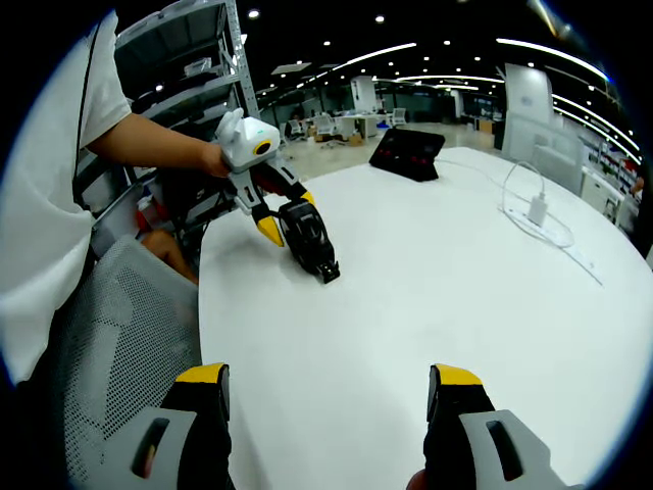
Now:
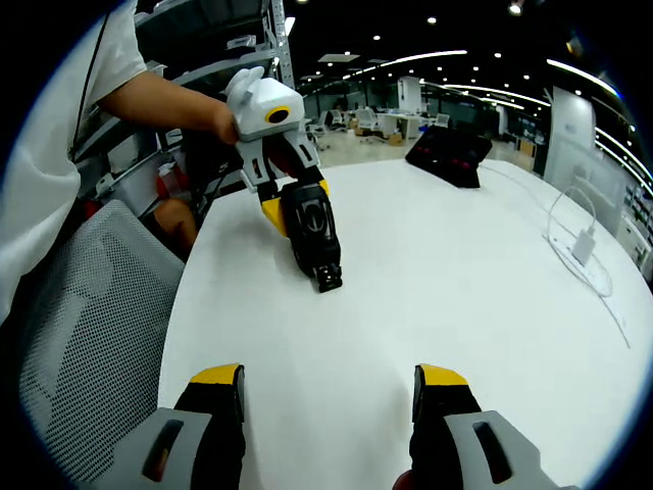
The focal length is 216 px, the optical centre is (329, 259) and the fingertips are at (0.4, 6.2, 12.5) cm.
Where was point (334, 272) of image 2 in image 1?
[332, 266]
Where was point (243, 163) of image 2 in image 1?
[237, 191]
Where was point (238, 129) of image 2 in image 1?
[230, 163]
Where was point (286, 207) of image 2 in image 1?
[287, 223]
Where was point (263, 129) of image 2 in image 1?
[252, 160]
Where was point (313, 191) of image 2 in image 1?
[306, 207]
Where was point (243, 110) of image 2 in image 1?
[233, 147]
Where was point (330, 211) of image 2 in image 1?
[321, 221]
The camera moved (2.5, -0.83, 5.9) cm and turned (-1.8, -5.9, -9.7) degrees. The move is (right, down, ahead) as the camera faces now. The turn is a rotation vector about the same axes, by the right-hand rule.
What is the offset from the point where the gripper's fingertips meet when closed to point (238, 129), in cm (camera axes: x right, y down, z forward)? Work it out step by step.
In image 1: (230, 163)
Lens distortion: too large to triangulate
Depth by eye ≈ 19.8 cm
Right of the camera ≈ -10.3 cm
Down from the camera ≈ -14.8 cm
Offset = (right, down, depth) - fingertips = (-10.3, -14.8, 19.8) - (0.4, 6.2, 12.5) = (-10.7, -21.0, 7.3) cm
Between the fingers? no
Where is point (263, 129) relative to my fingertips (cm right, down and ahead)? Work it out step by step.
In image 1: (252, 160)
Lens distortion: too large to triangulate
Depth by eye ≈ 19.9 cm
Right of the camera ≈ -7.2 cm
Down from the camera ≈ -14.3 cm
Offset = (right, down, depth) - fingertips = (-7.2, -14.3, 19.9) - (0.4, 6.2, 12.5) = (-7.6, -20.5, 7.4) cm
Between the fingers? no
